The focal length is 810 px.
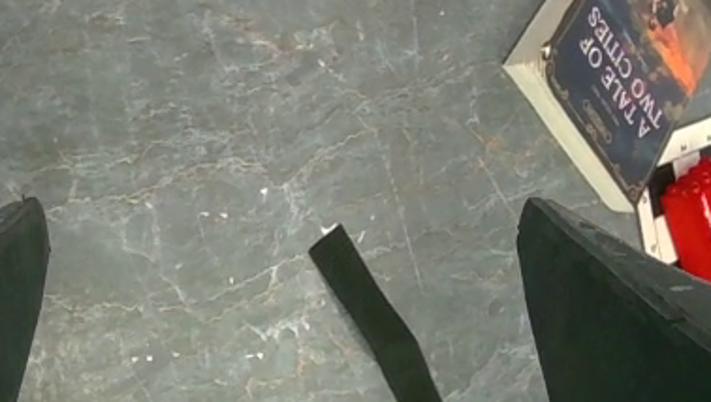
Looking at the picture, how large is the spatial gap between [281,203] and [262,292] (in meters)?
0.05

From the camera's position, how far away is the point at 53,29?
354 mm

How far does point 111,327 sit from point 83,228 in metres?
0.05

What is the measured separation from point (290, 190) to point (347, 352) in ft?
0.32

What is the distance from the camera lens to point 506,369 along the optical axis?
1.750ft

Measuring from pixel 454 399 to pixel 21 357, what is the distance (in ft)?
1.31

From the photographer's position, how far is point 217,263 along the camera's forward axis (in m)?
0.41

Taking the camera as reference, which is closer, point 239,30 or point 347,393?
point 239,30

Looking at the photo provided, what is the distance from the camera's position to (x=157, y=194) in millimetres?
388

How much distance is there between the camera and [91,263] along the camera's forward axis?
1.211 feet

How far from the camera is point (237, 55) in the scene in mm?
412

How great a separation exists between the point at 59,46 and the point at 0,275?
0.854 ft

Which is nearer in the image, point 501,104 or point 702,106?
point 501,104

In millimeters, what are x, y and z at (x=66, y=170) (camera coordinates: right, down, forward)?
(-132, -14, 361)

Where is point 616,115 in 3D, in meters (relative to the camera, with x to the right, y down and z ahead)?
(0.176, -0.059, 0.565)

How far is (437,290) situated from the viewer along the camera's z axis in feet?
1.63

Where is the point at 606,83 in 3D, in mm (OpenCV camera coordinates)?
(168, -80, 557)

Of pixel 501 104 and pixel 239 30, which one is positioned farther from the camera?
pixel 501 104

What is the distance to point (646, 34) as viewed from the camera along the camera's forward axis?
0.58 m

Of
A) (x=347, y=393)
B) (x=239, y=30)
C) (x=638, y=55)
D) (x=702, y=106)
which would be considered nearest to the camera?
(x=239, y=30)

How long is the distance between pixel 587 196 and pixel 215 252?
0.29 m

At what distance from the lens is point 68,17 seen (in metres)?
0.36

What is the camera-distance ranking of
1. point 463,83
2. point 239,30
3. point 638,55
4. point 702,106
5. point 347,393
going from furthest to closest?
point 702,106 > point 638,55 > point 463,83 > point 347,393 > point 239,30
